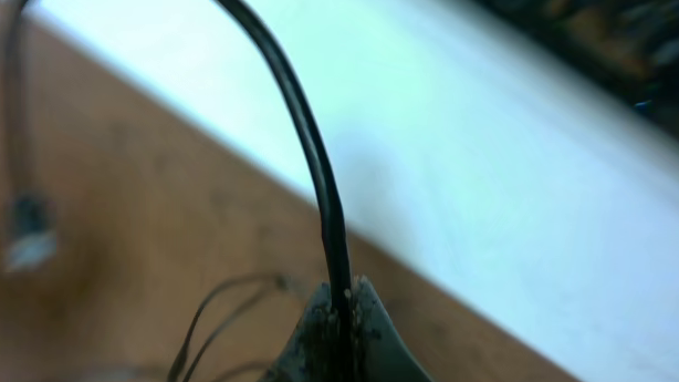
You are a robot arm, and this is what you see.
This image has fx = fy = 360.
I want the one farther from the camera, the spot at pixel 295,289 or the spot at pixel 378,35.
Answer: the spot at pixel 295,289
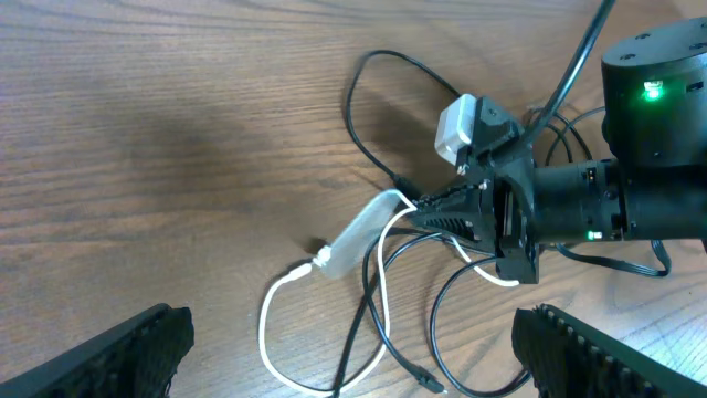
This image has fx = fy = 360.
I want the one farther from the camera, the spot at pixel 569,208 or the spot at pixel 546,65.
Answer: the spot at pixel 546,65
